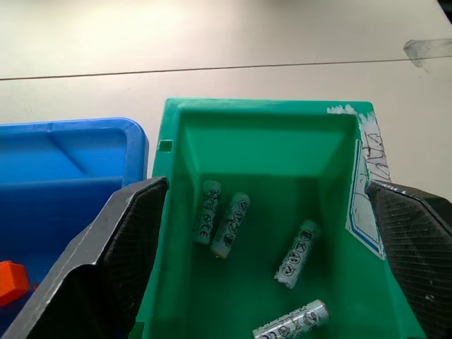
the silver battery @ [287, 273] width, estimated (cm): 1.2
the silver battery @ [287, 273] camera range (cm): 18.0
